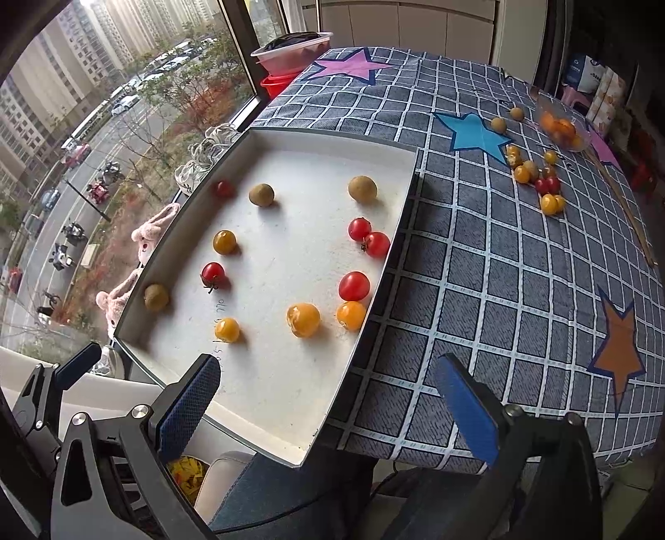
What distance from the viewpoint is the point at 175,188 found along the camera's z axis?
876 mm

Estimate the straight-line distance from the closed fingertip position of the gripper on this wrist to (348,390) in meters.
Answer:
0.07

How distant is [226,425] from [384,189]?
25.7 cm

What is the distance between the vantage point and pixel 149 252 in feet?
2.27

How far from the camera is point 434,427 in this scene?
154 mm

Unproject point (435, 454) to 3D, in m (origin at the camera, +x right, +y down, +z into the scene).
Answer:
(0.080, 0.125, 0.144)

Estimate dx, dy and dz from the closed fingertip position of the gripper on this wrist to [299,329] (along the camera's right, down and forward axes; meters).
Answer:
(-0.020, -0.004, 0.049)

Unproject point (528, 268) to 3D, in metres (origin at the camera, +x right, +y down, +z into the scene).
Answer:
(0.195, -0.014, 0.189)

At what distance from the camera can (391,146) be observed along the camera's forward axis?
0.754 feet

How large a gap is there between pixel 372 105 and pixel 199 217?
29.7cm

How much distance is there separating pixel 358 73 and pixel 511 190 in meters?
0.38

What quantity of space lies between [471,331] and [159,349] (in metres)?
0.28

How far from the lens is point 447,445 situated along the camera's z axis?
14.5 centimetres

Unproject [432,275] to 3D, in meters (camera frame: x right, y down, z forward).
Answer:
(0.089, -0.007, 0.202)

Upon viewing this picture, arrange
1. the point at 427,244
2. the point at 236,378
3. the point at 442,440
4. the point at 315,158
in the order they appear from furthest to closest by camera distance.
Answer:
the point at 315,158 > the point at 427,244 > the point at 236,378 > the point at 442,440

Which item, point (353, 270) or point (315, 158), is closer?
point (353, 270)

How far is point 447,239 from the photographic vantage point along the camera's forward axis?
0.21 m

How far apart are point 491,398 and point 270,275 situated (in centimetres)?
18.9

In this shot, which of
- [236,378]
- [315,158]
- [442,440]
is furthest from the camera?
[315,158]

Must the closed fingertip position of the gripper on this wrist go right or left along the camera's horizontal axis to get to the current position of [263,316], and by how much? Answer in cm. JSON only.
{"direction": "left", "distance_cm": 5.2}

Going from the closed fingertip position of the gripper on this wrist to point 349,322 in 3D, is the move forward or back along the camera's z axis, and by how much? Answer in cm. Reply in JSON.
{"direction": "forward", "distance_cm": 4.9}

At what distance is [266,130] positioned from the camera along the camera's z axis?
26.5 centimetres

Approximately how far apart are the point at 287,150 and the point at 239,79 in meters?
1.31

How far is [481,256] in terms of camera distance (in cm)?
20.2

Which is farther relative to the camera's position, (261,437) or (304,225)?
(304,225)

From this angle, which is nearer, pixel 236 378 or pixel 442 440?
pixel 442 440

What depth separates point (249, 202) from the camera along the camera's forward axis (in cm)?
25.7
